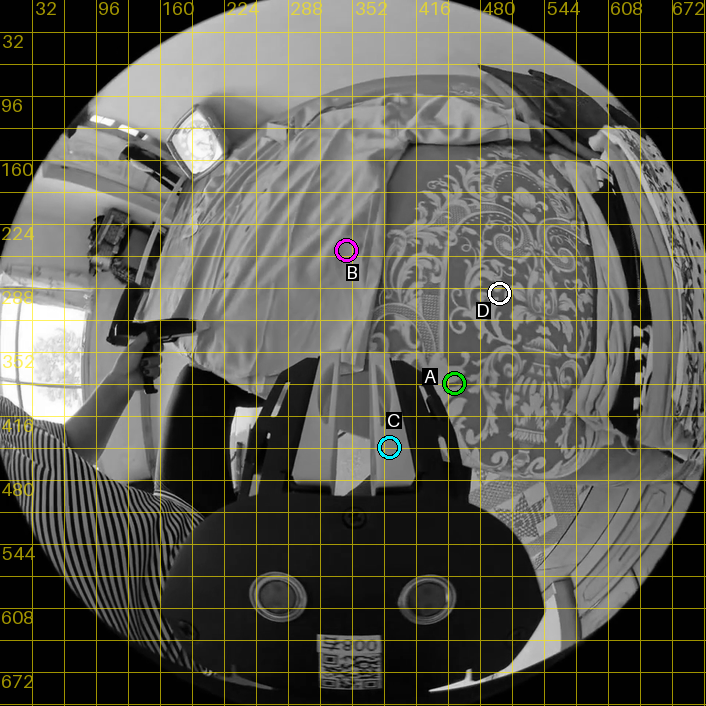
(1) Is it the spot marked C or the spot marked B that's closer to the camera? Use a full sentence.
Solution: Between the spot marked C and the spot marked B, the one closer to the camera is the spot marked C.
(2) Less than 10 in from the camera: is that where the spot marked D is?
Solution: yes
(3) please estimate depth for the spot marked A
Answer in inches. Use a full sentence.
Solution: From where the picture was taken, the spot marked A is about 7.7 in away.
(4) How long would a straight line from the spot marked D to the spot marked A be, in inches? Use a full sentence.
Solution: Measured in 3D, the distance from the spot marked D to the spot marked A is 4.4 in.
